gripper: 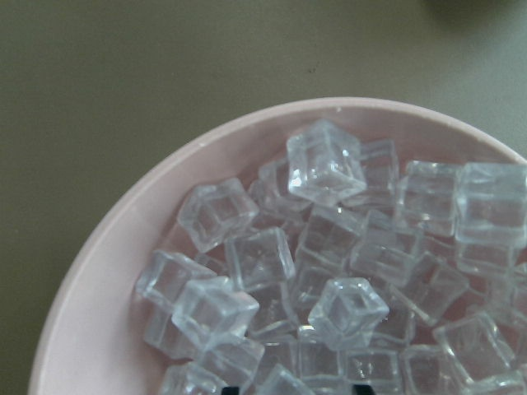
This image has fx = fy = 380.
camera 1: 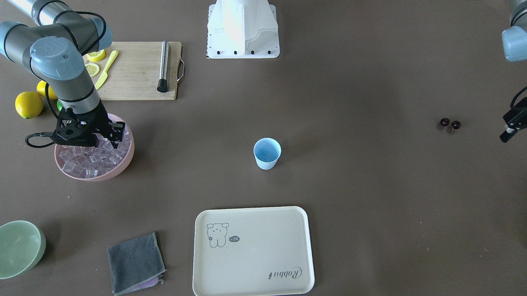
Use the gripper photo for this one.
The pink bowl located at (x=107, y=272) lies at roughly 13 centimetres from the camera.
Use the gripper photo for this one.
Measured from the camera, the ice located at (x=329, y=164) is 13 centimetres away.
